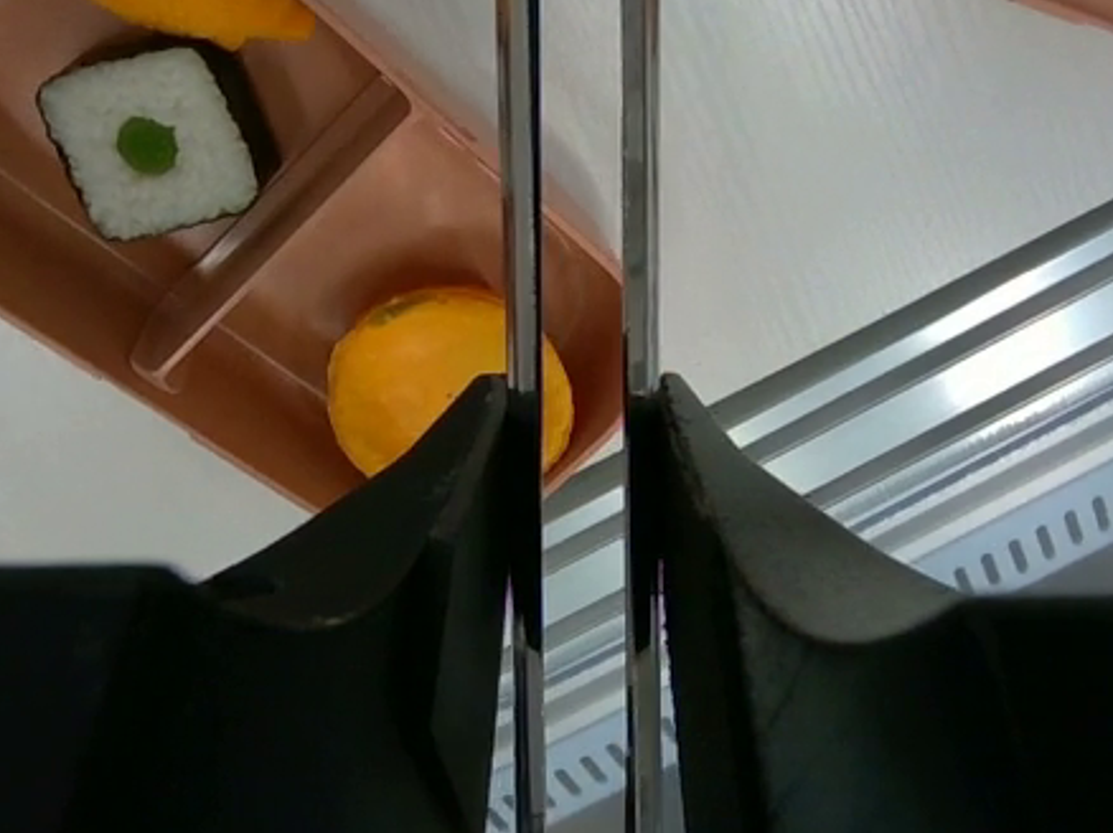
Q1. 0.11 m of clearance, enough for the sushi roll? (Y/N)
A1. Y

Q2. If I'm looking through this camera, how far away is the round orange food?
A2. Depth: 0.257 m.

